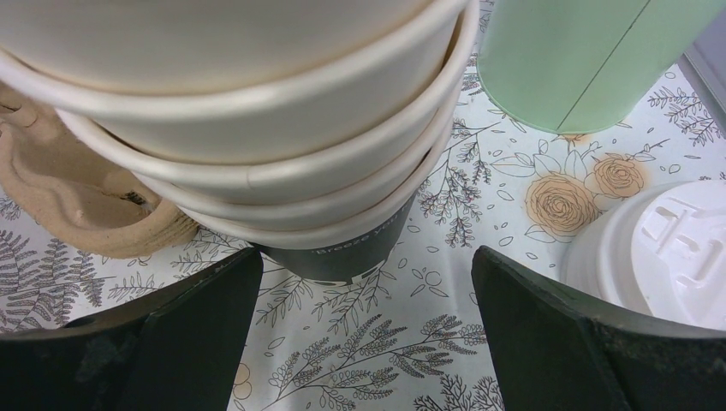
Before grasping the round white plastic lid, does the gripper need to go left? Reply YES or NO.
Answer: NO
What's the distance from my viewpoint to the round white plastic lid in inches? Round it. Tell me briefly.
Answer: About 6 inches.
